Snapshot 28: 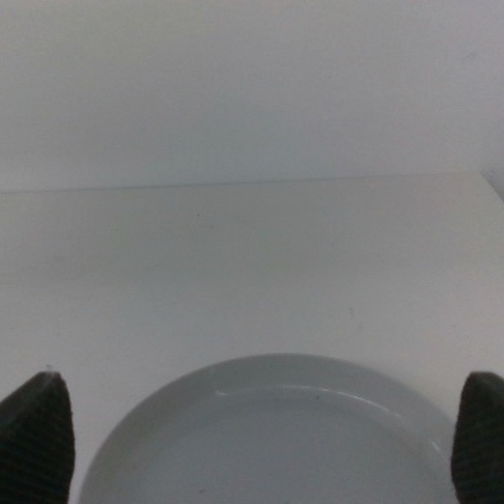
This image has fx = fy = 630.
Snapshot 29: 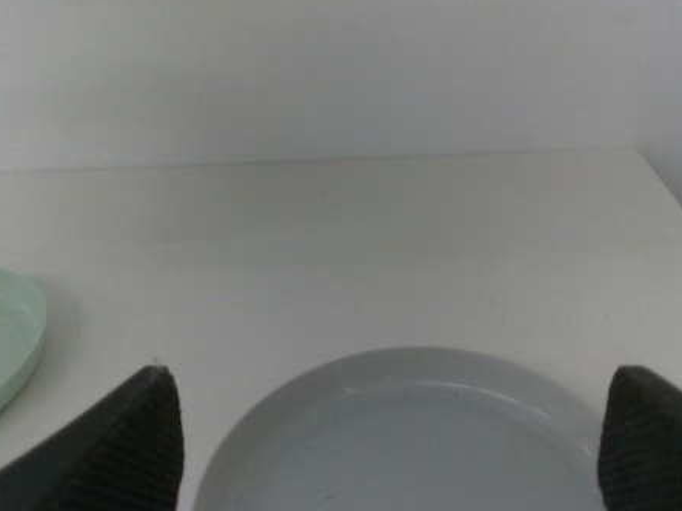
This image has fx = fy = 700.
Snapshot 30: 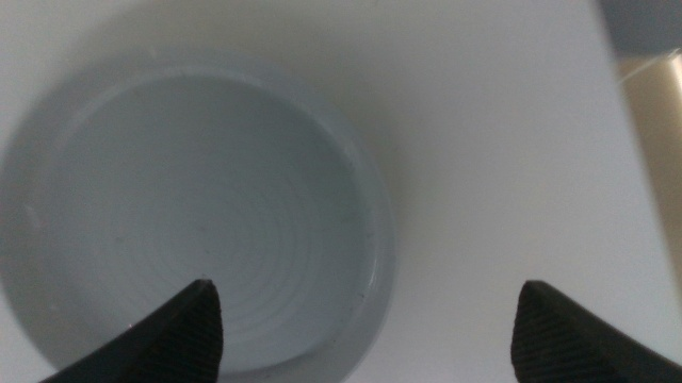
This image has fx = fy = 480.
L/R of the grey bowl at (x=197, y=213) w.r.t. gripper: left
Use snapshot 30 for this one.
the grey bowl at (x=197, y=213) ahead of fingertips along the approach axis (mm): 117
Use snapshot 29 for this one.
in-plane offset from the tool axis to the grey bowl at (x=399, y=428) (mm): 15 right; 139 down
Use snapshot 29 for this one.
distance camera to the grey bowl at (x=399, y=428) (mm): 344
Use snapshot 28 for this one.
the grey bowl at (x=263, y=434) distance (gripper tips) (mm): 232
